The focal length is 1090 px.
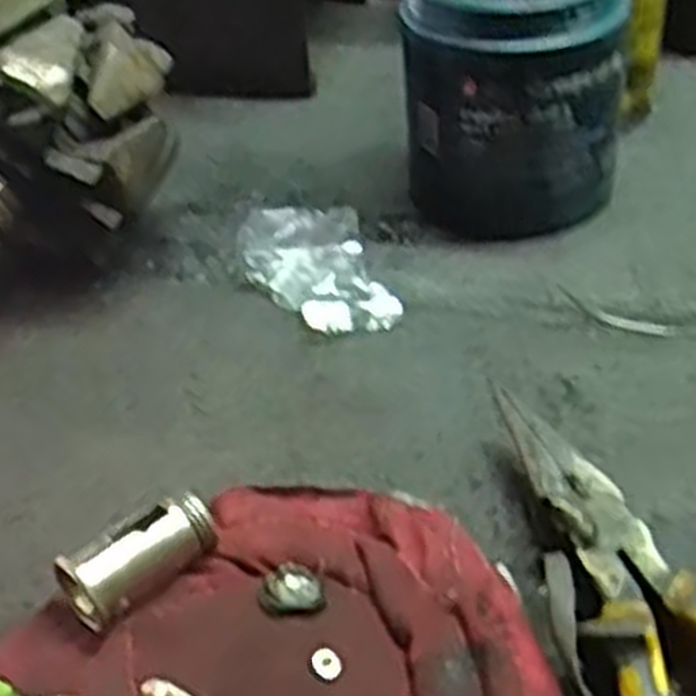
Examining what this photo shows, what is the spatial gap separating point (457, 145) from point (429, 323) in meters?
0.078

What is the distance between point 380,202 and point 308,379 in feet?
0.400

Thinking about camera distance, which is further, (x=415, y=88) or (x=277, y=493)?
(x=415, y=88)

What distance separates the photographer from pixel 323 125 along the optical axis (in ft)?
1.877

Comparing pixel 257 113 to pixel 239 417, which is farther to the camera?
pixel 257 113

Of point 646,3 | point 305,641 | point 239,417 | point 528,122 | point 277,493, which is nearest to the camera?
point 305,641

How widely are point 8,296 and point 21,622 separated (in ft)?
0.545

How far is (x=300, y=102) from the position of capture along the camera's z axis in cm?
59.6

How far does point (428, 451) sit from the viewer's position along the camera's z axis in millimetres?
383

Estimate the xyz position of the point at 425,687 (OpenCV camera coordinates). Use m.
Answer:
(0.021, 0.092, 0.288)

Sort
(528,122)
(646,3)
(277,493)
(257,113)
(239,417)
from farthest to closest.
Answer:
(257,113)
(646,3)
(528,122)
(239,417)
(277,493)

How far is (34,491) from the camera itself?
38.2 centimetres

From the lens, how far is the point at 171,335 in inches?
17.29

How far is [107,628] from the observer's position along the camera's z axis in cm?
32.4

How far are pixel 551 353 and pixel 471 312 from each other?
0.039 meters

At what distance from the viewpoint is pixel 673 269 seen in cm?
44.7

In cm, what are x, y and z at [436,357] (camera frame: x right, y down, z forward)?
(3.4, 0.4, 42.1)

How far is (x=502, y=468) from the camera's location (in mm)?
369

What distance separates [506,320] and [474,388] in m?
0.044

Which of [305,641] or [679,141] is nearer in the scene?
[305,641]

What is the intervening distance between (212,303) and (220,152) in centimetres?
12.3

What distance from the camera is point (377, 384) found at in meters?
0.413

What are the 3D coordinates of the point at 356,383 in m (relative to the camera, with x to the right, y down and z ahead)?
(0.003, 0.014, 0.415)
